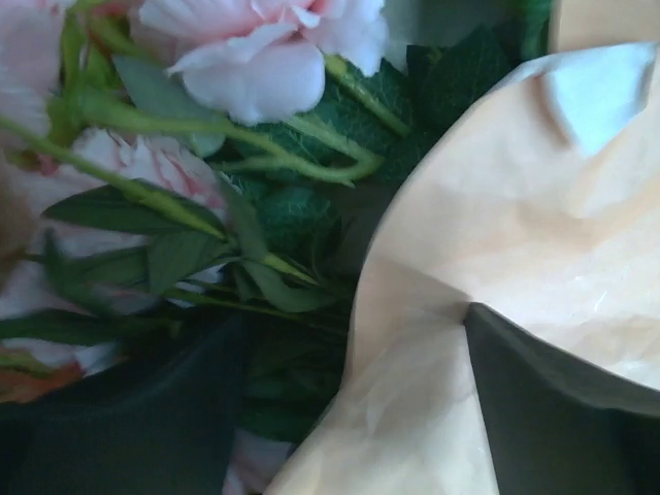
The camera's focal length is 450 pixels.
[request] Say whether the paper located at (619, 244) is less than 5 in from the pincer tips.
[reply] Yes
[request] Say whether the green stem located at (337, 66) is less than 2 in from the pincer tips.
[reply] No
